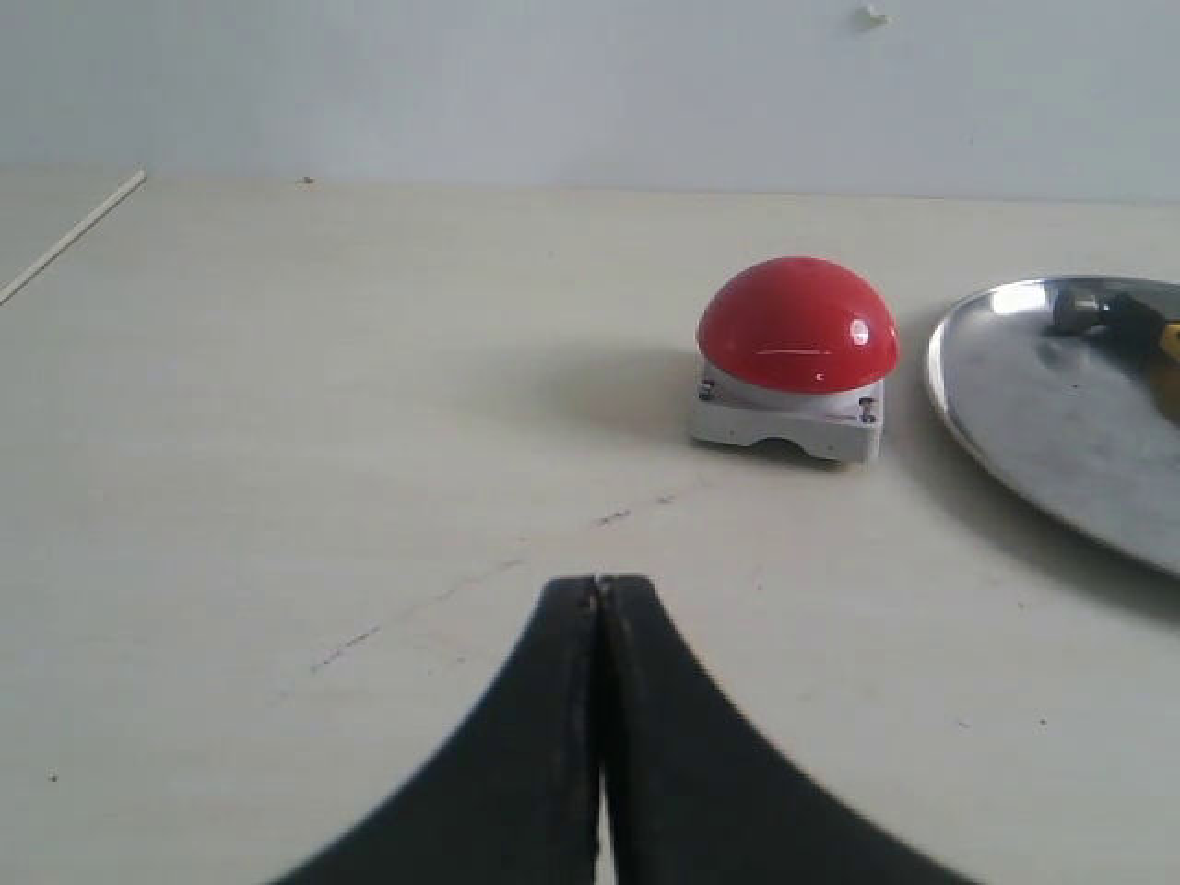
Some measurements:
Prompt: i wonder if the red button is wider than 5 centimeters
Yes or no?
Response: yes

